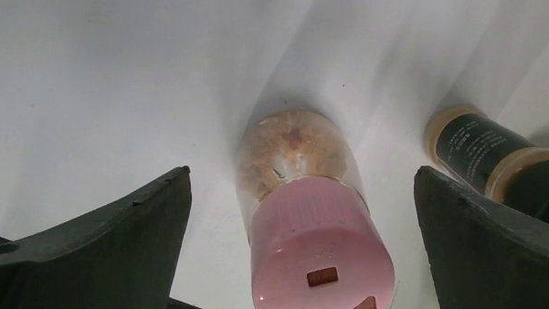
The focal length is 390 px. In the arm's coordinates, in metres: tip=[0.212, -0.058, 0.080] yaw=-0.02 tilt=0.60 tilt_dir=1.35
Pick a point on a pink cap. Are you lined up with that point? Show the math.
Pink cap: at (323, 270)
Spot straight below the gripper: (301, 178)
Offset right in the picture ≈ 0.002 m
Offset up in the picture ≈ -0.017 m
Picture right, in the arm's axes = (cos(yaw), sin(yaw)) = (cos(-0.02), sin(-0.02)) = (1.000, -0.020)
Picture up, in the arm's axes = (-sin(yaw), cos(yaw)) = (0.020, 1.000)
Move = offset right × picture right + offset up × picture up = 0.002 × (1.000, -0.020) + (-0.017) × (0.020, 1.000) = (0.002, -0.017) m
Goal = tip + move = (0.212, -0.058) + (0.002, -0.017) = (0.214, -0.075) m
Distance to move = √(0.002² + (-0.017)²) = 0.017 m
Lined up (within 0.02 m)? 0.017 < 0.02, so yes
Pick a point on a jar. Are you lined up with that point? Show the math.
Jar: at (524, 175)
Spot straight below the gripper: (301, 178)
Offset right in the picture ≈ 0.087 m
Offset up in the picture ≈ 0.000 m
Picture right, in the arm's axes = (cos(yaw), sin(yaw)) = (cos(-0.02), sin(-0.02)) = (1.000, -0.020)
Picture up, in the arm's axes = (-sin(yaw), cos(yaw)) = (0.020, 1.000)
Move = offset right × picture right + offset up × picture up = 0.087 × (1.000, -0.020) + 0.000 × (0.020, 1.000) = (0.087, -0.002) m
Goal = tip + move = (0.212, -0.058) + (0.087, -0.002) = (0.299, -0.060) m
Distance to move = √(0.087² + (-0.002)²) = 0.087 m
Lined up (within 0.02 m)? 0.087 ≥ 0.02, so no
